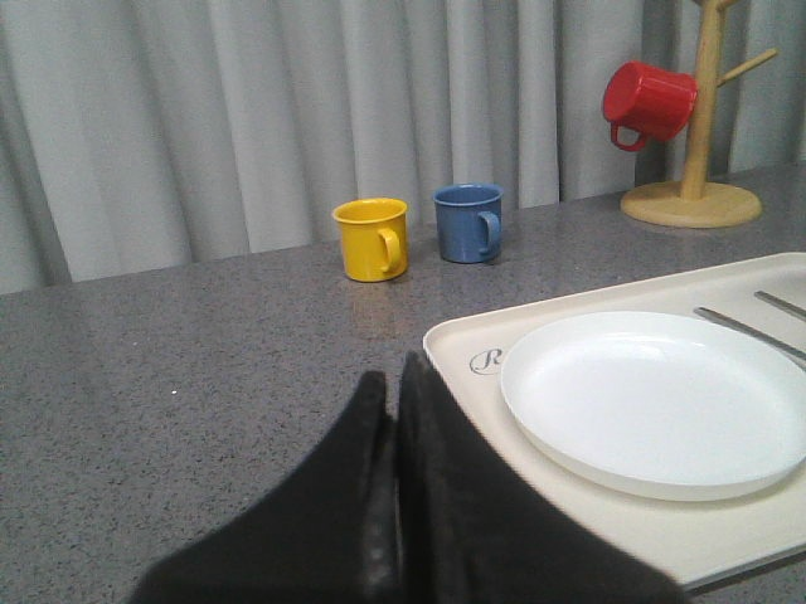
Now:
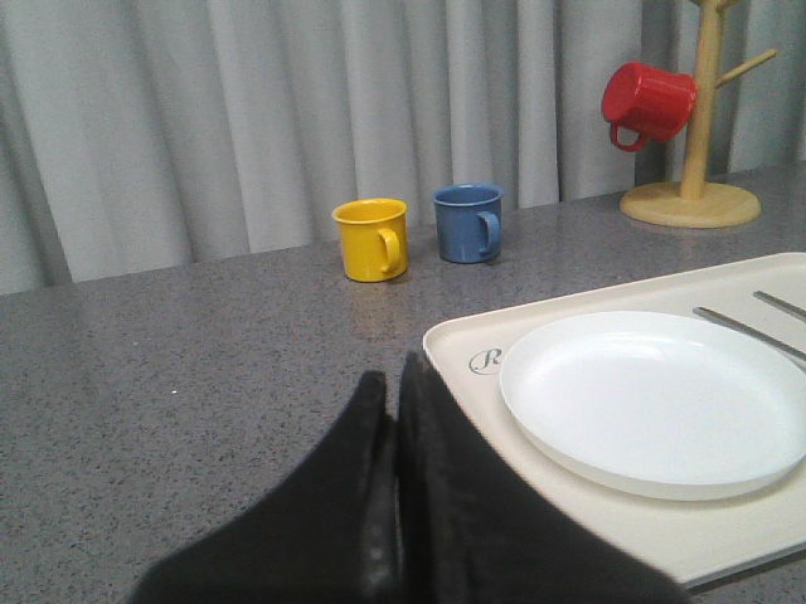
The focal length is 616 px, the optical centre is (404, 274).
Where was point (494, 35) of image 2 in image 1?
[494, 35]
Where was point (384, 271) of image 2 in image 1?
[384, 271]
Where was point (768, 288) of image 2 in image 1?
[770, 289]
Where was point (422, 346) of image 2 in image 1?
[422, 346]
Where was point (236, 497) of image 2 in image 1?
[236, 498]
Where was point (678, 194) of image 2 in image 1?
[678, 194]
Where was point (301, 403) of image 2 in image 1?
[302, 403]
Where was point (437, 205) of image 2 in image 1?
[438, 205]
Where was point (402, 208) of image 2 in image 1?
[402, 208]
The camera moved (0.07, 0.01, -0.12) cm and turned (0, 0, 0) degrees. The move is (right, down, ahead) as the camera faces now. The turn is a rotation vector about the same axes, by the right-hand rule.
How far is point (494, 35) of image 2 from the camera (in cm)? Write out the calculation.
Same point in image 1: (494, 35)
Lens distortion: small
Without the rotation = (494, 35) rotated by (0, 0, 0) degrees = (494, 35)
Shift in x = 494 - 494 = 0 px, too small to triangulate
Depth by eye ≈ 73.3 cm
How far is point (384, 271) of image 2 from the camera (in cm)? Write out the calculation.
Same point in image 1: (384, 271)
Lens distortion: small
Without the rotation = (384, 271) rotated by (0, 0, 0) degrees = (384, 271)
Shift in x = 384 - 384 = 0 px, too small to triangulate
Depth by eye ≈ 62.4 cm
